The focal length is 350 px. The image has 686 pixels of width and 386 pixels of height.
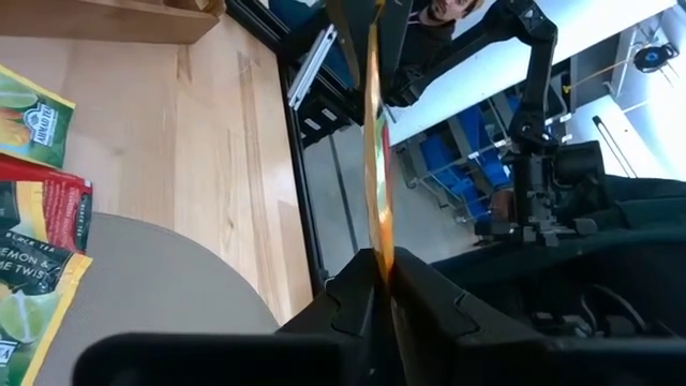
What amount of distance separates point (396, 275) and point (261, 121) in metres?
0.435

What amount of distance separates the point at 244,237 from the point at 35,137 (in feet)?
0.625

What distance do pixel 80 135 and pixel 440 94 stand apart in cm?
290.8

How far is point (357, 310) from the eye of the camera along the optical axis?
0.063 meters

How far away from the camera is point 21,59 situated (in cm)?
24.8

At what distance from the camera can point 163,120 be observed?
33.6cm

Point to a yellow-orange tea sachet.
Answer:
(375, 161)

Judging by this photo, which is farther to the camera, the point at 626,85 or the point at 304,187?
the point at 626,85

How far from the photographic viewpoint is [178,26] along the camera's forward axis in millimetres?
358

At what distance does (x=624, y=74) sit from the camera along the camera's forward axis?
306.6 cm

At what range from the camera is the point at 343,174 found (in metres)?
2.580

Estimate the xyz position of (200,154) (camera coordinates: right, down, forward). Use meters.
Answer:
(-0.152, -0.043, 0.361)

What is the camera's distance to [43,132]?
23.3 centimetres

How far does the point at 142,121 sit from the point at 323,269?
26.8 centimetres

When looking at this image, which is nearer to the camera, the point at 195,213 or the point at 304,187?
the point at 195,213

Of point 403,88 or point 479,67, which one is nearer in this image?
point 403,88

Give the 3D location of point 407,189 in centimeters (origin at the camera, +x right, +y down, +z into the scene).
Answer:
(62.1, -7.5, 353.7)

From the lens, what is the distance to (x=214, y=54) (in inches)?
17.80
